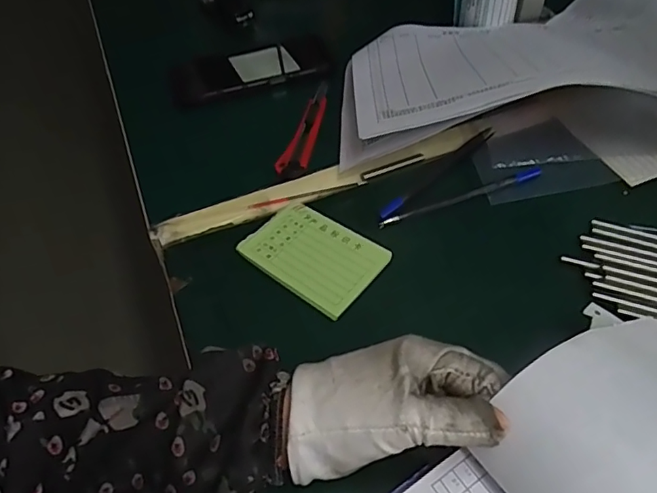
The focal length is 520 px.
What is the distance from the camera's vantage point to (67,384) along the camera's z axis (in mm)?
278

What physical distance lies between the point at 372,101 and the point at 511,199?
143 millimetres

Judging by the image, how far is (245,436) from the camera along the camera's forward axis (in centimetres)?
24.8

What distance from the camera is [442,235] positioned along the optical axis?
406mm

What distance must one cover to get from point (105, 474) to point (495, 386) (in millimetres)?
196

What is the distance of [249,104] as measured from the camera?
55.6 centimetres

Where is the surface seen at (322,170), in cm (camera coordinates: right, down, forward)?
(-0.5, -6.6, 45.4)

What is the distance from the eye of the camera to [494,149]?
0.462 meters

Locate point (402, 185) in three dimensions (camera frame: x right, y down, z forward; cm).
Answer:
(6.2, -5.0, 43.3)

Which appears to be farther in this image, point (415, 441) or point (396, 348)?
point (396, 348)

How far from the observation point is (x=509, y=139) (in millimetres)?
473

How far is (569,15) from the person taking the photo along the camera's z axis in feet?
1.903

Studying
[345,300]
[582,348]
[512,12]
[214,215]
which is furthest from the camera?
[512,12]

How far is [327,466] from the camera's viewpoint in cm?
26.5

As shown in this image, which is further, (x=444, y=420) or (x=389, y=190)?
(x=389, y=190)

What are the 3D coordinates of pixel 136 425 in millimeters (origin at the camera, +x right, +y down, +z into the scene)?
(-98, 91, 265)

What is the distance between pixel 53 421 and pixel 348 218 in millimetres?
245

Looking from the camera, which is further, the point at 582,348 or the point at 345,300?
the point at 345,300

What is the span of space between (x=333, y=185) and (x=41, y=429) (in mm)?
276

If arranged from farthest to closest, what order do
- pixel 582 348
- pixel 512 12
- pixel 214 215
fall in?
pixel 512 12 > pixel 214 215 > pixel 582 348

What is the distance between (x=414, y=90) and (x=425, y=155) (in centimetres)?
6.7

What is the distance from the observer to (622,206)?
410mm

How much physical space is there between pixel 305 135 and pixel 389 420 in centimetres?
31.2
